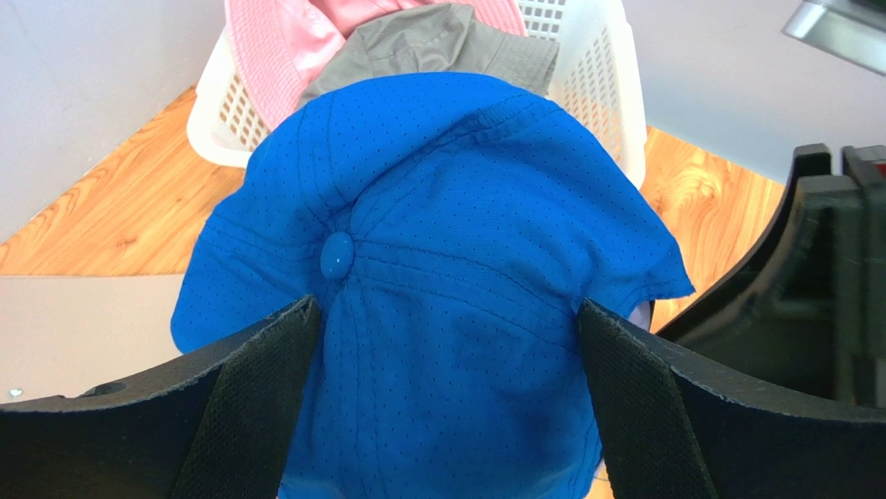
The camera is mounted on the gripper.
Determine whether the pink hat seen at (287, 33) is positioned to the right of the gripper in the frame.
=> no
How far are the gripper fingertips from the blue cap seen at (435, 206)? No need to be exact.
=> 35 mm
how much further forward from the gripper tips to the pink hat seen at (287, 33)
No need to be exact.
=> 336 mm
